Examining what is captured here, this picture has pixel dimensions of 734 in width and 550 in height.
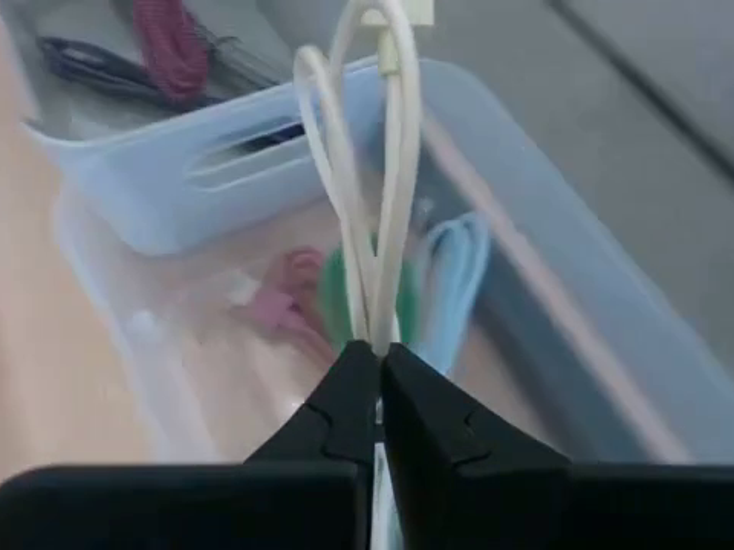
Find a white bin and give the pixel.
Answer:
[222,153]

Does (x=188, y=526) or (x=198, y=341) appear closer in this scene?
(x=188, y=526)

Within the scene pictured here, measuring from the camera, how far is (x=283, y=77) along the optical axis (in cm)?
27.0

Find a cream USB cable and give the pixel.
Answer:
[376, 168]

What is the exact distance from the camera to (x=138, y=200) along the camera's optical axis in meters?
0.17

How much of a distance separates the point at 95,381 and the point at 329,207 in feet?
0.40

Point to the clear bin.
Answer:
(574, 352)

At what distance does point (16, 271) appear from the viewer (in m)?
0.20

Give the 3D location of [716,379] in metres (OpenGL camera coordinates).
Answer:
(0.164, -0.049, -0.247)

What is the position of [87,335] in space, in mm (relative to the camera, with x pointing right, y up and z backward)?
(-111, -24, -192)

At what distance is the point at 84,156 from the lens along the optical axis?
5.64 inches

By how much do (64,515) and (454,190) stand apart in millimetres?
181

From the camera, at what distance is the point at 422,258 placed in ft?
0.67

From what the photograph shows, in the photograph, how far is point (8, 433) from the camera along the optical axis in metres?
0.17

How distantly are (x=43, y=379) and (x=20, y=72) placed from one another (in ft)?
0.56

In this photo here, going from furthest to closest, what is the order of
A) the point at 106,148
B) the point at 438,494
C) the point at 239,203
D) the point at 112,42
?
the point at 112,42, the point at 239,203, the point at 106,148, the point at 438,494

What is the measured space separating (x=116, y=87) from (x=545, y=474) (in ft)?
0.91

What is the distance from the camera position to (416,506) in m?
0.08

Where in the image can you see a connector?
[413, 12]

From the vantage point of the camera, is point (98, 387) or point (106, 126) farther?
point (106, 126)

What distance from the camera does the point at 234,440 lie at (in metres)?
0.18
